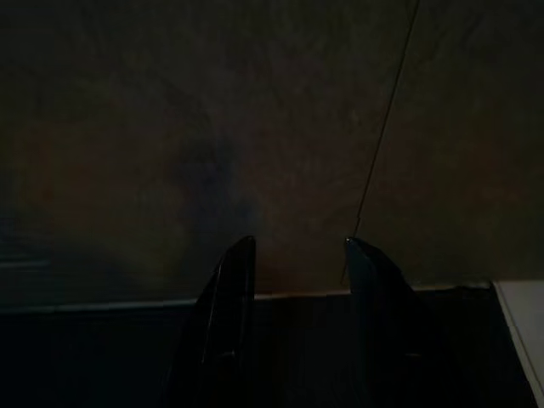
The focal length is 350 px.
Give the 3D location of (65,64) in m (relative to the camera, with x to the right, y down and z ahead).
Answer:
(-0.151, -0.097, 0.255)

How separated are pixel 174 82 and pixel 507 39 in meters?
0.249

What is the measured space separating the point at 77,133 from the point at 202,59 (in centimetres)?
13.4

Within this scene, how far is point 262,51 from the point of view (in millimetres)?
255

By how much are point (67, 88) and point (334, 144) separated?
0.228m

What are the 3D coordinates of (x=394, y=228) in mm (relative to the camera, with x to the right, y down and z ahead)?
(158, 40, 450)

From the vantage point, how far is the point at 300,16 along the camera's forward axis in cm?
23.7

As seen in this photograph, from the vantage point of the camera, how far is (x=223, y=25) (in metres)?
0.239

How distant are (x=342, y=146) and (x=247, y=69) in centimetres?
12.0

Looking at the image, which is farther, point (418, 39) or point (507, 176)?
point (507, 176)

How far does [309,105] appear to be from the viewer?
0.968 feet

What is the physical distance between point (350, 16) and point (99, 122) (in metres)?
0.217

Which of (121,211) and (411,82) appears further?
(121,211)

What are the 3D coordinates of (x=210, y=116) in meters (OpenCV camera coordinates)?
(-0.053, -0.069, 0.297)

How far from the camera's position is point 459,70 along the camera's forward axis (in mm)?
274

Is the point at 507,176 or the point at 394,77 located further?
the point at 507,176

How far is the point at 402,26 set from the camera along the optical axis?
9.69 inches

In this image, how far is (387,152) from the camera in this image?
34.2cm

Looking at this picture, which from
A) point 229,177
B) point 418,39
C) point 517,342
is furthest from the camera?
point 517,342

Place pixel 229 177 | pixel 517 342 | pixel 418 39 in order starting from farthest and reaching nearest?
pixel 517 342 → pixel 229 177 → pixel 418 39

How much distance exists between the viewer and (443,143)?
336mm

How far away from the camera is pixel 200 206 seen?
1.282 ft

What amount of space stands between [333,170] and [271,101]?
0.107 metres
